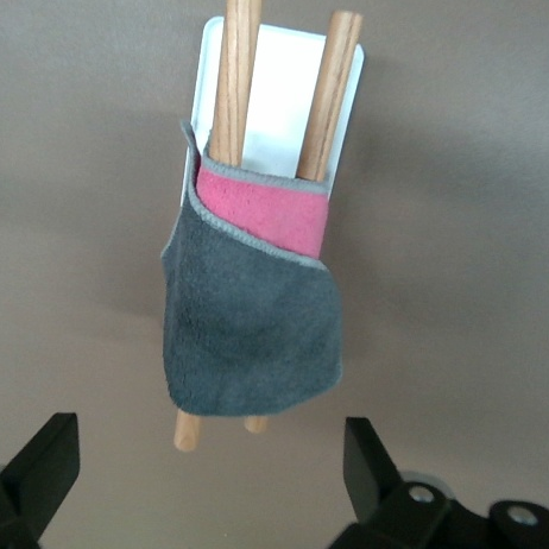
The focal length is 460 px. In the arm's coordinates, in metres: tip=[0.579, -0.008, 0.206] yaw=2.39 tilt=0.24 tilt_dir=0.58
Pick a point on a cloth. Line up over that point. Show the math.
Cloth: pixel (253, 316)
Where the gripper would land: (229, 345)
Gap right in the image ~ 0.012 m
Gap up in the image ~ 0.013 m
Image right, in the arm's axes = (cos(yaw), sin(yaw)) = (cos(2.39), sin(2.39)) = (-0.731, 0.683)
Image up, in the arm's axes = (-sin(yaw), cos(yaw)) = (-0.683, -0.731)
Move = gap right * image right + gap up * image up = 0.012 * (-0.731, 0.683) + 0.013 * (-0.683, -0.731) = (-0.018, -0.001) m
Target = tip + move = (0.579, -0.008) + (-0.018, -0.001) = (0.561, -0.009) m
Distance to move = sqrt((-0.018)**2 + (-0.001)**2) = 0.018 m
Lined up to begin with (within 0.02 m)? 0.018 < 0.02, so yes
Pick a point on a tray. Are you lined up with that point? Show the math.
Tray: pixel (276, 90)
Where the gripper would land: (229, 345)
Gap right in the image ~ 0.025 m
Gap up in the image ~ 0.124 m
Image right, in the arm's axes = (cos(yaw), sin(yaw)) = (cos(2.39), sin(2.39)) = (-0.731, 0.683)
Image up, in the arm's axes = (-sin(yaw), cos(yaw)) = (-0.683, -0.731)
Move = gap right * image right + gap up * image up = 0.025 * (-0.731, 0.683) + 0.124 * (-0.683, -0.731) = (-0.103, -0.074) m
Target = tip + move = (0.579, -0.008) + (-0.103, -0.074) = (0.476, -0.082) m
Distance to move = sqrt((-0.103)**2 + (-0.074)**2) = 0.127 m
Lined up (within 0.02 m)? 0.127 >= 0.02, so no
